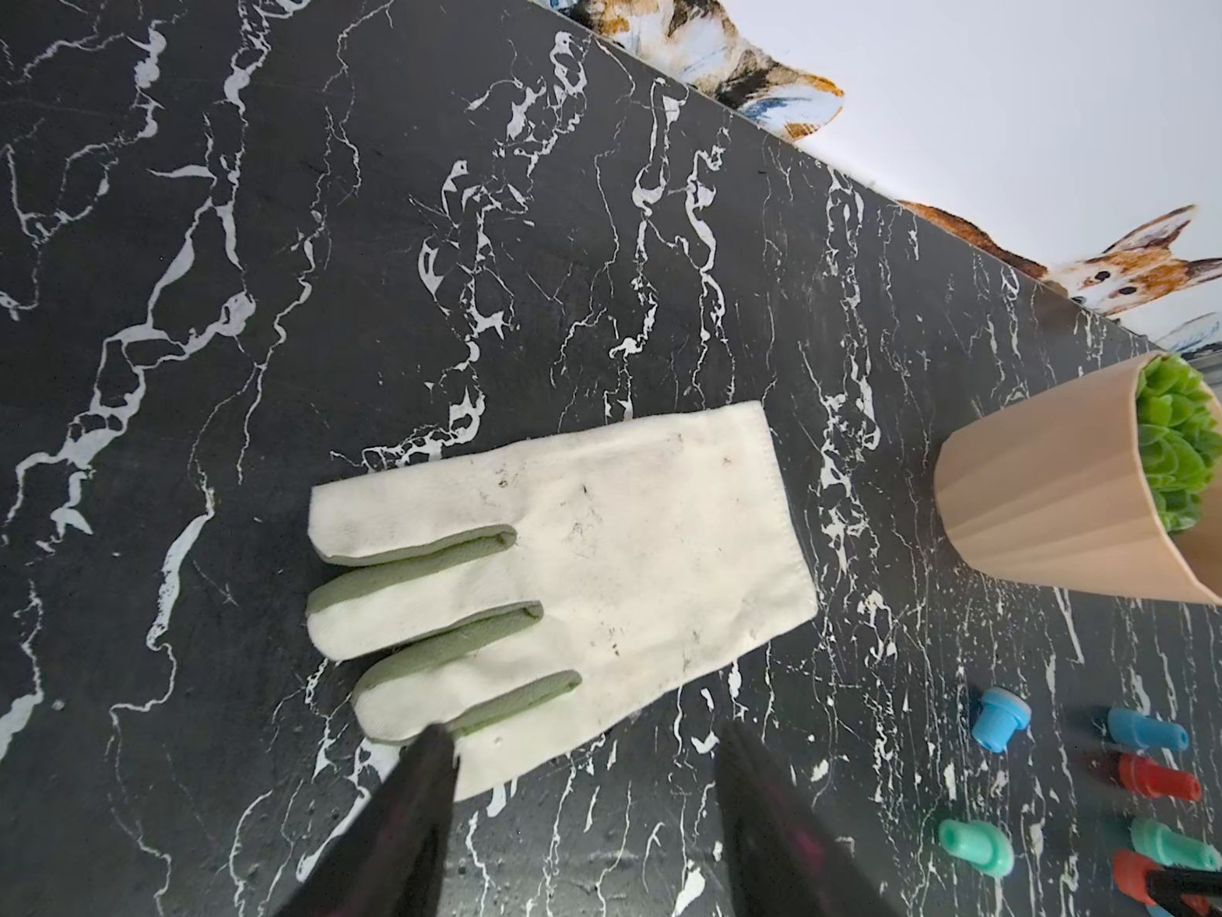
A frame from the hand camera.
Q: If the image were flipped so that left becomes right, which side of the blue cap at (x=1005, y=718) would the glove be on, right or left?
A: right
Q: Looking at this photo, which side of the blue cap at (x=1005, y=718) holds the glove, left or right?
A: left
Q: Which is nearer to bumping into the top border of the picture: the blue cap at (x=1005, y=718) or the glove?
A: the glove
